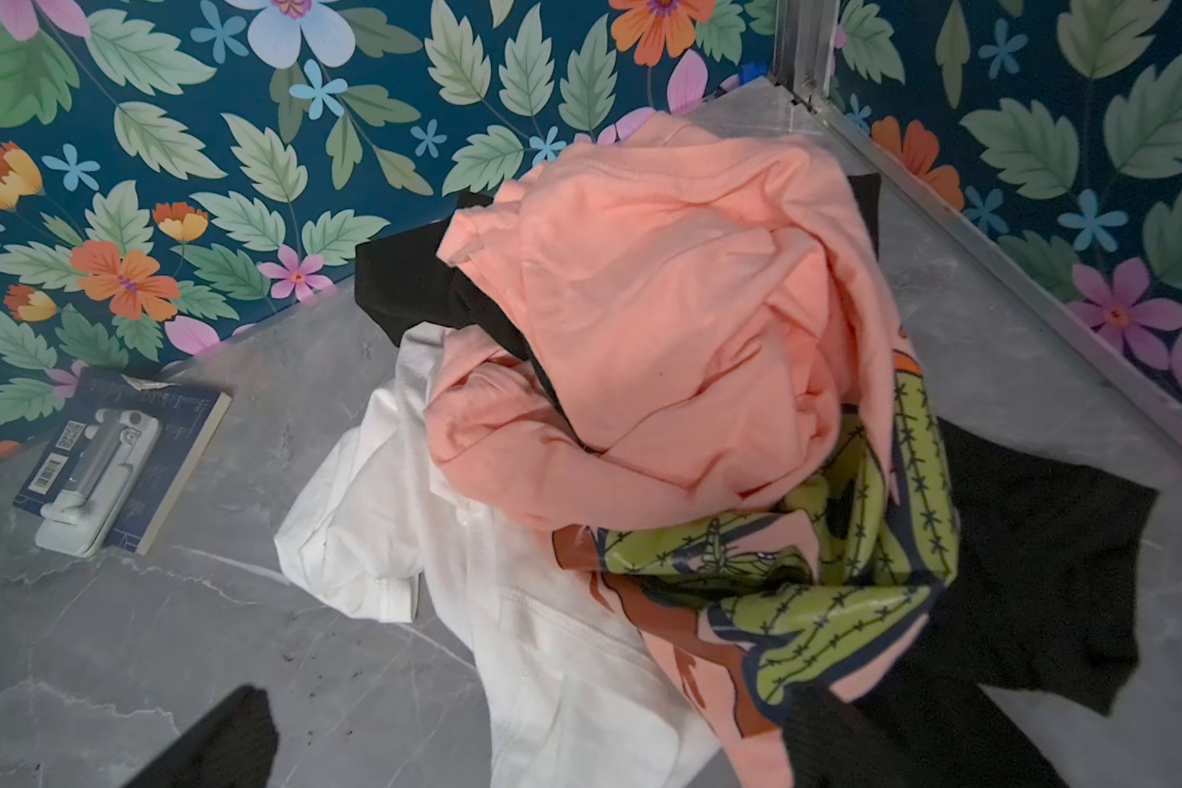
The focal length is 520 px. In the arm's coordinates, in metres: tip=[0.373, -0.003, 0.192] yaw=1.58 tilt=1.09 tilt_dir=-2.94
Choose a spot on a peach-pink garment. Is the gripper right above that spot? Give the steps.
Peach-pink garment: pixel (675, 323)
Spot straight below the gripper: (652, 746)
Gap right in the image ≈ 0.042 m
Gap up in the image ≈ 0.135 m
Image right, in the arm's axes = (cos(yaw), sin(yaw)) = (cos(1.58), sin(1.58)) = (-0.009, 1.000)
Image up, in the arm's axes = (-sin(yaw), cos(yaw)) = (-1.000, -0.009)
Move = gap right × image right + gap up × image up = 0.042 × (-0.009, 1.000) + 0.135 × (-1.000, -0.009) = (-0.135, 0.041) m
Target = tip + move = (0.373, -0.003) + (-0.135, 0.041) = (0.238, 0.038) m
Length of the move = √((-0.135)² + 0.041²) = 0.141 m
Lined up (within 0.02 m)? 0.141 ≥ 0.02, so no
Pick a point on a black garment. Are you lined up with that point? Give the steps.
Black garment: pixel (1039, 574)
Spot straight below the gripper: (652, 746)
Gap right in the image ≈ 0.148 m
Gap up in the image ≈ 0.046 m
Image right, in the arm's axes = (cos(yaw), sin(yaw)) = (cos(1.58), sin(1.58)) = (-0.009, 1.000)
Image up, in the arm's axes = (-sin(yaw), cos(yaw)) = (-1.000, -0.009)
Move = gap right × image right + gap up × image up = 0.148 × (-0.009, 1.000) + 0.046 × (-1.000, -0.009) = (-0.047, 0.148) m
Target = tip + move = (0.373, -0.003) + (-0.047, 0.148) = (0.326, 0.145) m
Length of the move = √((-0.047)² + 0.148²) = 0.155 m
Lined up (within 0.02 m)? 0.155 ≥ 0.02, so no
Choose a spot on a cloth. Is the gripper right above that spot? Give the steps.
Cloth: pixel (552, 687)
Spot straight below the gripper: (652, 746)
Gap right in the image ≈ -0.041 m
Gap up in the image ≈ 0.022 m
Image right, in the arm's axes = (cos(yaw), sin(yaw)) = (cos(1.58), sin(1.58)) = (-0.009, 1.000)
Image up, in the arm's axes = (-sin(yaw), cos(yaw)) = (-1.000, -0.009)
Move = gap right × image right + gap up × image up = -0.041 × (-0.009, 1.000) + 0.022 × (-1.000, -0.009) = (-0.022, -0.041) m
Target = tip + move = (0.373, -0.003) + (-0.022, -0.041) = (0.351, -0.044) m
Length of the move = √((-0.022)² + (-0.041)²) = 0.047 m
Lined up (within 0.02 m)? 0.047 ≥ 0.02, so no
